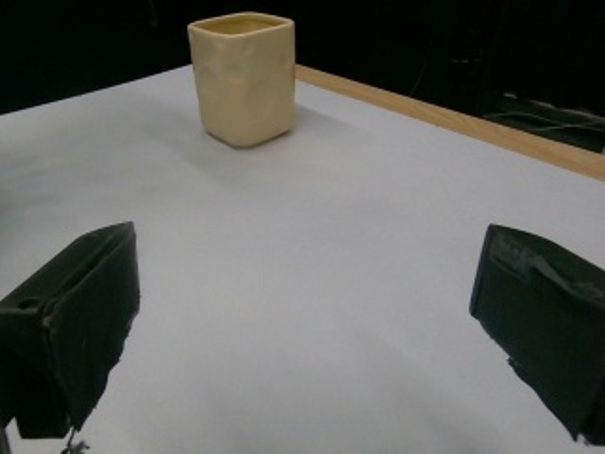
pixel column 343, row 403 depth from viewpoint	20.6 cm
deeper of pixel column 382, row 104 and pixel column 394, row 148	Pixel column 382, row 104
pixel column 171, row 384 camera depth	21.0 cm
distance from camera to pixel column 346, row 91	59.0 cm
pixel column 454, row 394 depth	21.2 cm
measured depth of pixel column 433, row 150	41.5 cm
